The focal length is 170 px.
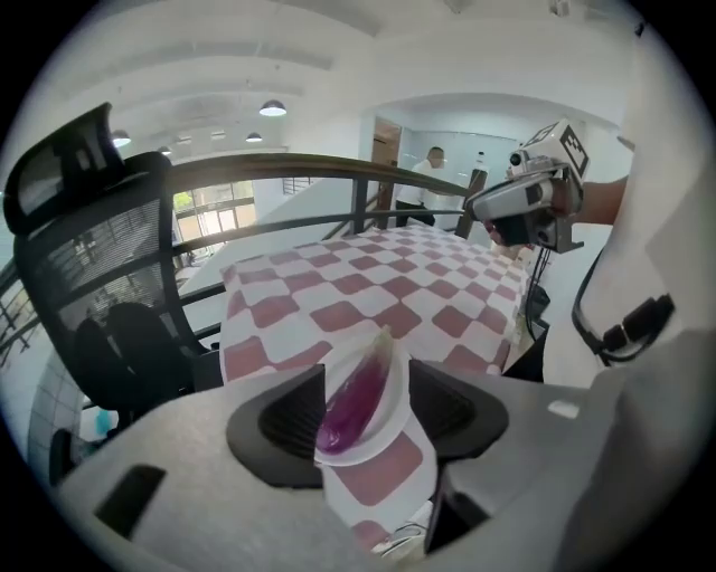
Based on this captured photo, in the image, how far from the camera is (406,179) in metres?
0.763

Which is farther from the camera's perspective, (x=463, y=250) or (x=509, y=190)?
(x=463, y=250)

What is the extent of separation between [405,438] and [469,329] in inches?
9.05

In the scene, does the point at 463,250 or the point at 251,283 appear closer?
the point at 251,283

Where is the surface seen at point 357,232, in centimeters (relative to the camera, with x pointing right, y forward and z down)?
(-2.3, 78.0, -24.5)

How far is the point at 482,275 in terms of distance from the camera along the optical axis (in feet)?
1.560

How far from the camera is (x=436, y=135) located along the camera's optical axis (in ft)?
9.674

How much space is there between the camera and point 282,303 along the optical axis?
308 mm

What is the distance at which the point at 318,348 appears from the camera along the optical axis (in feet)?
0.782

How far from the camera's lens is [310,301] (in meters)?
0.324

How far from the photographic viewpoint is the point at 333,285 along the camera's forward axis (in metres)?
0.375

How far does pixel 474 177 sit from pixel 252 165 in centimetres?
205.6

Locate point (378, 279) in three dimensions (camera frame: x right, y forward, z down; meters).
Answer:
(0.040, 0.411, -0.011)

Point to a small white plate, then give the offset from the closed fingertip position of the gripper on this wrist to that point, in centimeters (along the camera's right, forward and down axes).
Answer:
[389,425], offset (2.2, 4.2, 10.1)

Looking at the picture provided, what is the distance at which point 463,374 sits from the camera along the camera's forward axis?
6.4cm

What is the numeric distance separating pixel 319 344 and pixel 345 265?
0.256 meters

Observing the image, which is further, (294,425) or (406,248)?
(406,248)

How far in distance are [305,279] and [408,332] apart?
0.828ft

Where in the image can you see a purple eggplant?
(351, 406)
